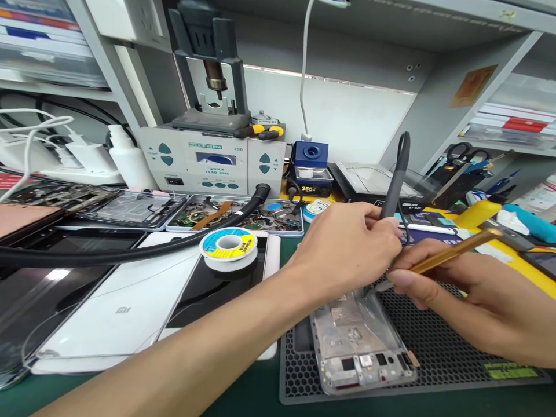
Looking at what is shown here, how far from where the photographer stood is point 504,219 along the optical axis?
12.12 inches

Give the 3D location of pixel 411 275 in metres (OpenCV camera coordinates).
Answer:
(0.101, 0.066, 0.127)

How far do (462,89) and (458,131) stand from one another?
0.286ft

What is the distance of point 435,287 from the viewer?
11.7cm

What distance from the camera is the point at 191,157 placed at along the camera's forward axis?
0.275 metres

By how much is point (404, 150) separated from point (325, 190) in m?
0.177

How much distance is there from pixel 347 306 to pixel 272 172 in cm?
24.0

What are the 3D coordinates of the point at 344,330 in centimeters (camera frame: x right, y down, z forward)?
(5.8, 14.0, 15.4)

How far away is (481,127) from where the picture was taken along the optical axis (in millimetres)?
272

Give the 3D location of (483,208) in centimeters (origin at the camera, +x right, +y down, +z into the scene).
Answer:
(36.3, -0.1, 28.1)

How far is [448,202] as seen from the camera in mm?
363

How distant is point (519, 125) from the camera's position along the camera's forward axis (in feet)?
0.855

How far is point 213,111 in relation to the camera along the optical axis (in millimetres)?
287

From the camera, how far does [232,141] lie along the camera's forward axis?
0.256 meters

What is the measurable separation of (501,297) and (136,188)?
0.425 metres

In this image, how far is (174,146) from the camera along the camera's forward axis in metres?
0.268
